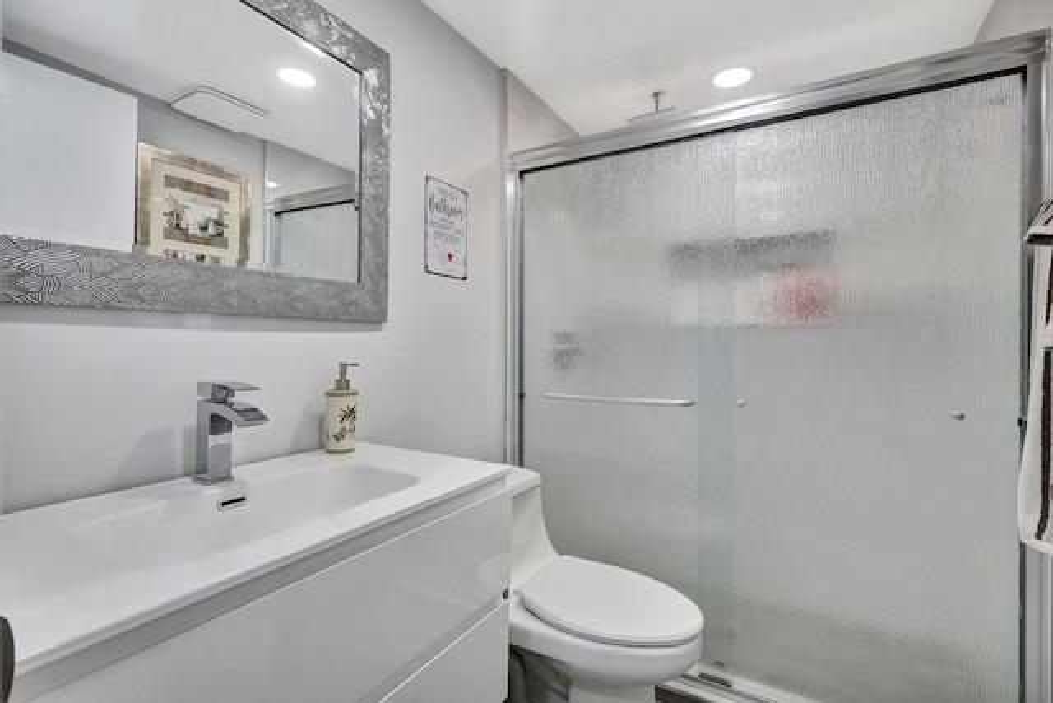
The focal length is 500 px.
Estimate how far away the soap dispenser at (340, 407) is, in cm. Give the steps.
Edge pixels: (342, 362), (339, 453)
Real span ≈ 20.9 cm
Span in the image = √((342 - 339)² + (453 - 362)²) = 91 px
Distance = focal length · real span / span in the image = 500 · 20.9 / 91 = 114.8 cm
